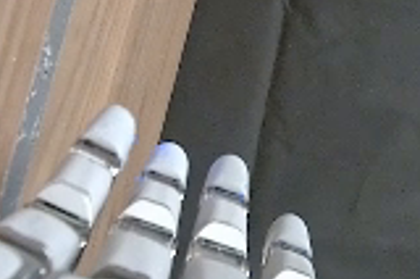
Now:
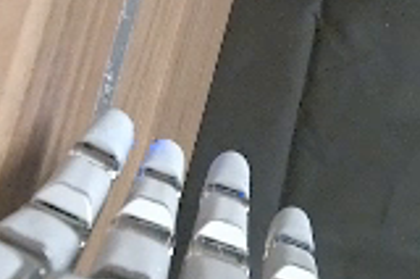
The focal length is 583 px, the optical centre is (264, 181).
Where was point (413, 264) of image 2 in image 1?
[384, 255]
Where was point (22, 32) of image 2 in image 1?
out of view
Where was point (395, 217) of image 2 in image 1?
[365, 207]
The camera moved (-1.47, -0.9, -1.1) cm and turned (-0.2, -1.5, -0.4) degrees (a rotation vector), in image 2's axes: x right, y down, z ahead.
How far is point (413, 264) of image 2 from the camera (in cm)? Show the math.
Match in image 1: (384, 255)
Lens distortion: small, but non-square pixels can throw off triangulation
Depth by eye ≈ 50.9 cm
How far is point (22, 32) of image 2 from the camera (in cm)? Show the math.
Match in image 1: out of view, so can't triangulate
Depth by eye ≈ 16.8 cm
